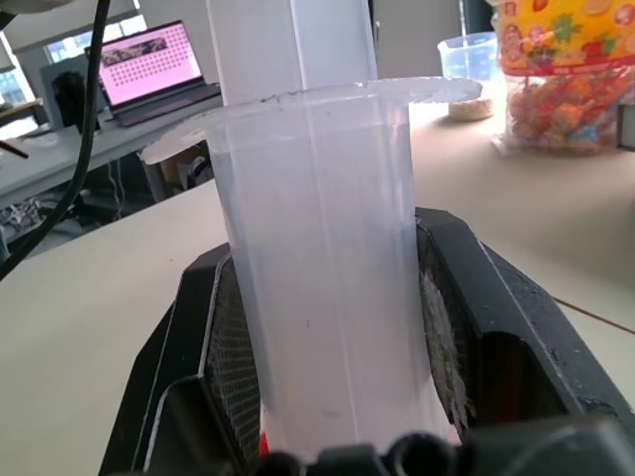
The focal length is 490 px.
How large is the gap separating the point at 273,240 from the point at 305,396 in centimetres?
2.9

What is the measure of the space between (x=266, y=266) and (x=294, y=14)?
43 millimetres

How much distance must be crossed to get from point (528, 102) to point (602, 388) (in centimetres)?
49.0

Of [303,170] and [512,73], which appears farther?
[512,73]

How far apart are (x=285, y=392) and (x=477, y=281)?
4.0cm

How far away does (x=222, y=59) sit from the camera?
0.08 metres

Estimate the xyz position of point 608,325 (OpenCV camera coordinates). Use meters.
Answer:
(0.165, 0.050, 0.286)

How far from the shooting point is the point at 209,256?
8.9cm

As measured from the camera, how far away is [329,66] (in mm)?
80

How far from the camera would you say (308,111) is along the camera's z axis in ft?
0.24

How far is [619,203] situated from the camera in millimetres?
406

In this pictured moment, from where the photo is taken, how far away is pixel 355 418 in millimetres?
88

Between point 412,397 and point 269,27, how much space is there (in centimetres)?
7.0

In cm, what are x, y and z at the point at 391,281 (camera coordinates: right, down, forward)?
(1.2, 0.7, 8.4)

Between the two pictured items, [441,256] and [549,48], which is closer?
[441,256]

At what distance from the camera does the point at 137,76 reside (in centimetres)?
111.3

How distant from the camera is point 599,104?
0.46 meters

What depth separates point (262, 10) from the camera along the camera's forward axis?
79mm

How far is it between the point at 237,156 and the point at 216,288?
22 mm

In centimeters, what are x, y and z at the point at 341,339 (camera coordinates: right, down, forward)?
(0.4, 1.7, 8.4)

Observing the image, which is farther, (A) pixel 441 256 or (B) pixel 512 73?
(B) pixel 512 73
